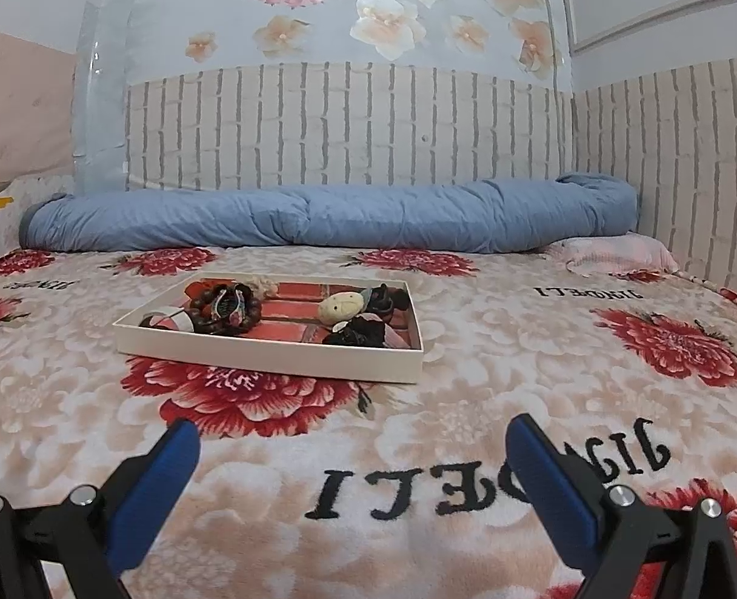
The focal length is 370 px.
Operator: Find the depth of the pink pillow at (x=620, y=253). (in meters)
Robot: 0.837 m.
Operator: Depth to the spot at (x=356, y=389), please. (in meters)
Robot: 0.335 m.
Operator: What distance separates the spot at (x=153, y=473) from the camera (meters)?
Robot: 0.074 m.
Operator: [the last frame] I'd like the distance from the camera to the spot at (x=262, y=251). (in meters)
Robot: 0.868 m.
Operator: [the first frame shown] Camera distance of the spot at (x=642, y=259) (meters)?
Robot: 0.827 m.
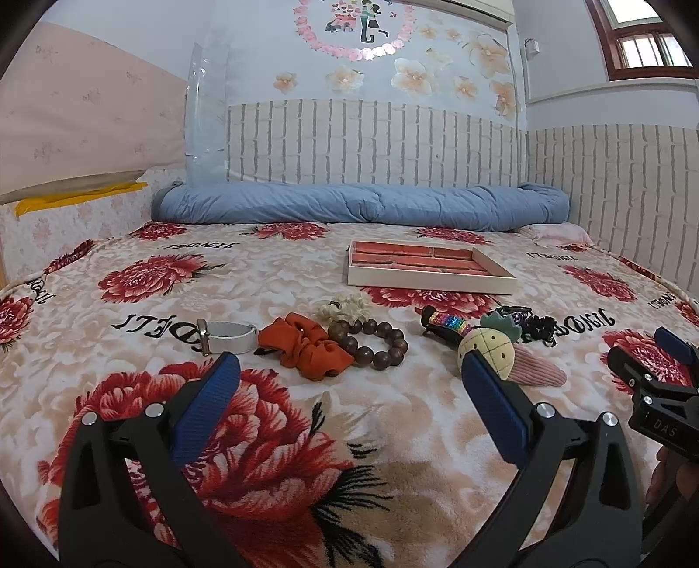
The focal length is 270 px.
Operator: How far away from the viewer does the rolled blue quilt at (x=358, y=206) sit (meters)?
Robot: 1.018 m.
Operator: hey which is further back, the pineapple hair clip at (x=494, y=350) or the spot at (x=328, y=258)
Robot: The spot at (x=328, y=258).
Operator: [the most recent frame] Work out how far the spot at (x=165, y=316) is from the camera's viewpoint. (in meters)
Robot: 0.326 m.
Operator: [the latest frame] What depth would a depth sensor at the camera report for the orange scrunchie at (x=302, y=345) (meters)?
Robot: 0.253 m.
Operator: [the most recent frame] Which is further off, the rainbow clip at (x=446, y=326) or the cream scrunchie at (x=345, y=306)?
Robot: The cream scrunchie.
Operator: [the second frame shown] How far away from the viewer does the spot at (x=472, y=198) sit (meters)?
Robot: 1.074 m.
